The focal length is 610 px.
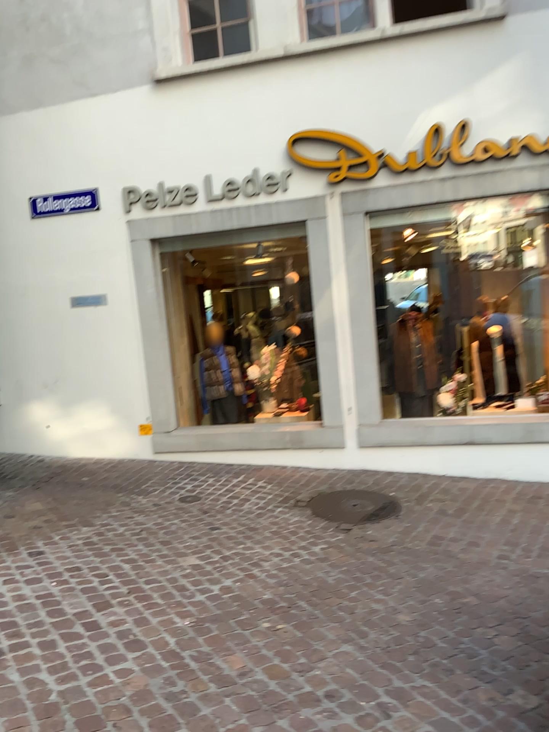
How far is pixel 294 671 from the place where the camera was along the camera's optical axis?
2465 mm

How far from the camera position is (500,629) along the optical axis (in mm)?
2852

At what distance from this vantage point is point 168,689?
2328mm

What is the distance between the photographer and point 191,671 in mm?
2441

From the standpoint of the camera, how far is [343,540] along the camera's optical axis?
4008 millimetres

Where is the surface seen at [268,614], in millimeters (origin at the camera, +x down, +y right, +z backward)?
(1213, -33, -2939)

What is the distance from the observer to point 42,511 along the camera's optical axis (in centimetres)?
443

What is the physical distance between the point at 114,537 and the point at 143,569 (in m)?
0.58

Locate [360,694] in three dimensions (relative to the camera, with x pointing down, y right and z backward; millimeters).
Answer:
(1267, 324, -2328)

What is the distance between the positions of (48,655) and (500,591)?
226 centimetres

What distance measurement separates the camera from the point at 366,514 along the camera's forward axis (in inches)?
178

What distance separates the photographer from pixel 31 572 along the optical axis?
11.0 feet

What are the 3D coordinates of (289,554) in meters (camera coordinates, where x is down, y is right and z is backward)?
(1.17, 0.08, -3.74)

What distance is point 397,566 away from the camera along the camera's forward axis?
3.58 meters
